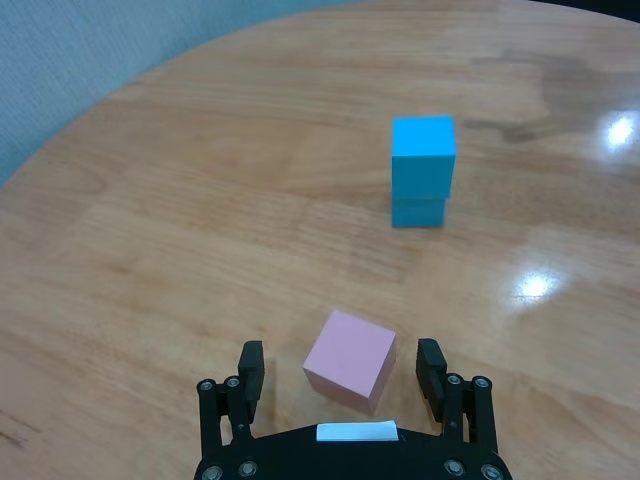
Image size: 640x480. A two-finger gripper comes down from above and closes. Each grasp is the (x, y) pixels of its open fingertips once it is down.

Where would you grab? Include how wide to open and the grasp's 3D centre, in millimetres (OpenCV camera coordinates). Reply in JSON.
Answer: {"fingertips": [[372, 179], [470, 178]], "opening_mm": 53, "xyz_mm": [58, -36, 217]}

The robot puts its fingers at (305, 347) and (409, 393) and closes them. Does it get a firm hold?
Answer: Yes

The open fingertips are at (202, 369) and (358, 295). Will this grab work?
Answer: No

